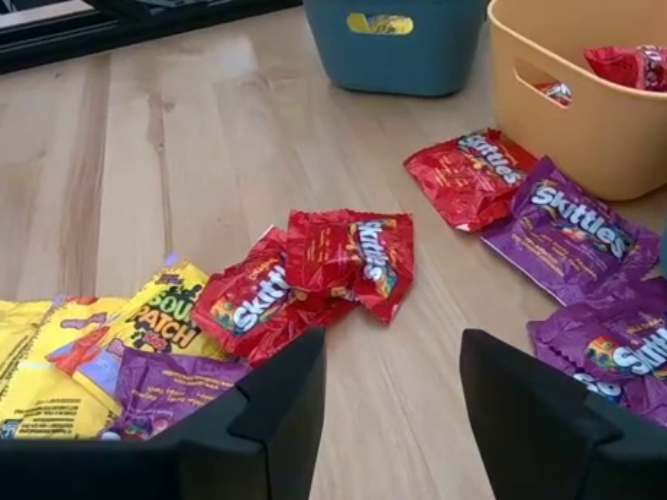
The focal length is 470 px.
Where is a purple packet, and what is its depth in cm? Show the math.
Pixel: (567, 240)
Edge pixels: (515, 197), (627, 282)
Size in the image = √((627 - 515)² + (282 - 197)²) = 141 px
True size ≈ 7.2 cm
Depth = focal length · true size / size in the image = 470 · 7.2 / 141 = 24.0 cm
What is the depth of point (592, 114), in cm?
23.6
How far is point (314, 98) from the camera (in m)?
0.386
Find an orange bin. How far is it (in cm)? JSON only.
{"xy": [615, 138], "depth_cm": 23.6}
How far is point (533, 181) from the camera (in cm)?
27.1
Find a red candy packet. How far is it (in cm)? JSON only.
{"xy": [470, 171], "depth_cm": 29.1}
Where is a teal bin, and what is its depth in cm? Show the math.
Pixel: (397, 44)
Edge pixels: (317, 48), (475, 48)
Size in the image = 475 - 317 = 158 px
True size ≈ 11.9 cm
Depth = focal length · true size / size in the image = 470 · 11.9 / 158 = 35.4 cm
